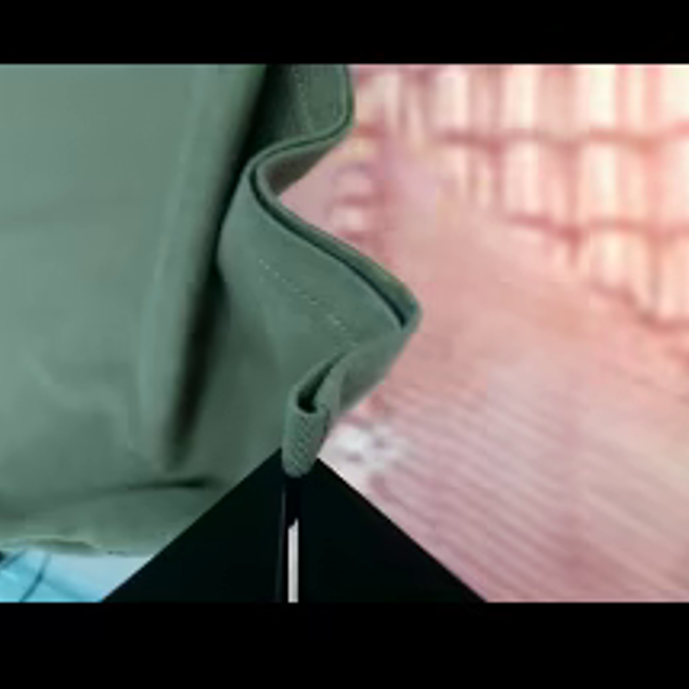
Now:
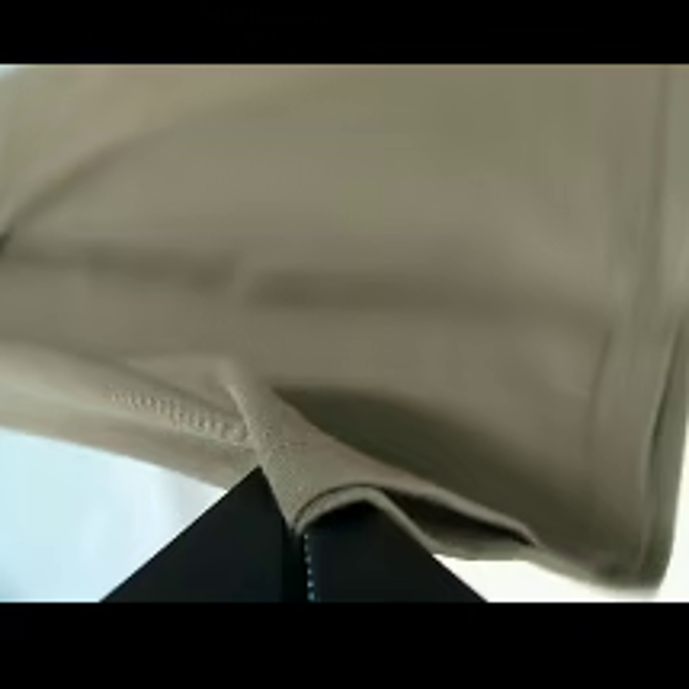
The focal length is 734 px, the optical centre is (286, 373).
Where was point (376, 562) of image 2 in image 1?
on the gripper
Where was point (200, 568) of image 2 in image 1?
on the gripper
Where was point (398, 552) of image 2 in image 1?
on the gripper
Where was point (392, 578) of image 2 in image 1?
on the gripper
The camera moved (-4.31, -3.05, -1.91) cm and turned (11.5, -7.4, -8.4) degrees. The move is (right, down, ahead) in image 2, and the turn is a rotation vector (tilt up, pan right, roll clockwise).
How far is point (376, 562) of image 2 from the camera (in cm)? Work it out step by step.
Match in image 1: it moves with the camera, so can't triangulate
Depth ≈ 11.0 cm
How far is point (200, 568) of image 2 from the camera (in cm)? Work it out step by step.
Match in image 1: it moves with the camera, so can't triangulate
Depth ≈ 10.7 cm
